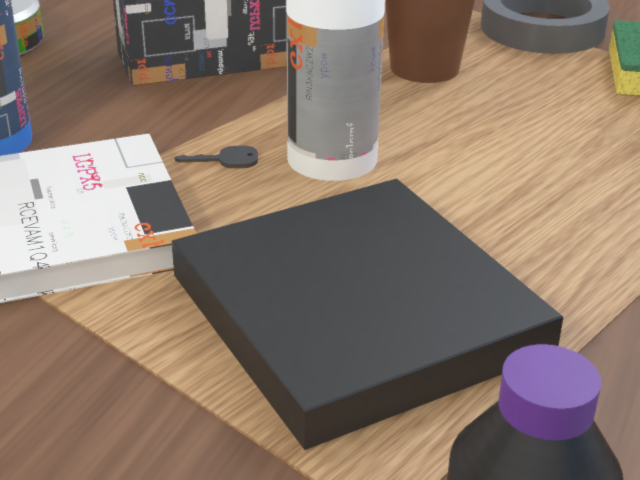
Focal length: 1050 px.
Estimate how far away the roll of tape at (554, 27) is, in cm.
84.8
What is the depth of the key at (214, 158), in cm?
68.7
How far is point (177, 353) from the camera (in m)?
0.533
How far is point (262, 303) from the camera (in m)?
0.527
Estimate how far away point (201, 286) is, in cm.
54.8
